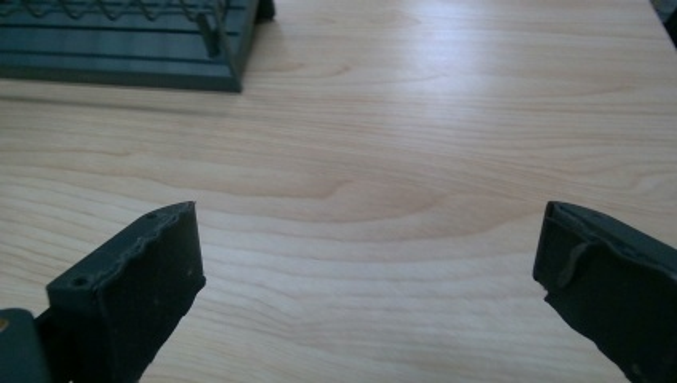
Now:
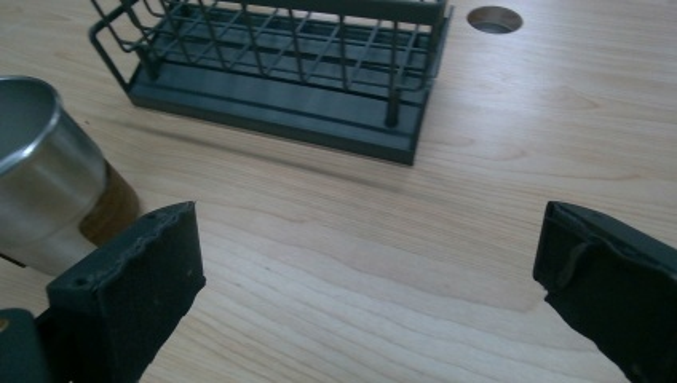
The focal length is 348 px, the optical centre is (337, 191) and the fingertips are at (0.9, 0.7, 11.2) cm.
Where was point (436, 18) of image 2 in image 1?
out of view
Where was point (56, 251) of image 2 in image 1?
out of view
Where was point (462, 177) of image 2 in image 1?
[287, 96]
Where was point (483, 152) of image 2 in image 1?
[309, 72]
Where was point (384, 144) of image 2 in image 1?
[205, 74]
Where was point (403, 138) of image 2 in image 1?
[223, 65]
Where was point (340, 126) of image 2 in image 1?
[165, 65]
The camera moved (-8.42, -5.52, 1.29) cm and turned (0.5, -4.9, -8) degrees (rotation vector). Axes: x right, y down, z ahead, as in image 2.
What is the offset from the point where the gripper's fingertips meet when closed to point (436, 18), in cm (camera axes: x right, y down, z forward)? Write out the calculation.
Match in image 1: out of view, so can't triangulate
Depth by eye ≈ 14.8 cm
Right of the camera = (x - centre x) * depth / focal length = (436 - 337) * 14.8 / 348 = 4.2 cm
Down from the camera = (y - centre y) * depth / focal length = (18 - 191) * 14.8 / 348 = -7.4 cm
From the fingertips = (right, down, depth) - fingertips = (4.2, -7.4, 14.8) - (0.9, 0.7, 11.2) = (3.3, -8.1, 3.6) cm
Between the fingers? no
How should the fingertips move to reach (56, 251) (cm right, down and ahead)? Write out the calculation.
Match in image 1: out of view, so can't triangulate
Depth by eye ≈ 17.2 cm
Right of the camera = (x - centre x) * depth / focal length = (56 - 337) * 17.2 / 348 = -13.9 cm
Down from the camera = (y - centre y) * depth / focal length = (251 - 191) * 17.2 / 348 = 3.0 cm
From the fingertips = (right, down, depth) - fingertips = (-13.9, 3.0, 17.2) - (0.9, 0.7, 11.2) = (-14.8, 2.3, 6.0) cm
Between the fingers? no
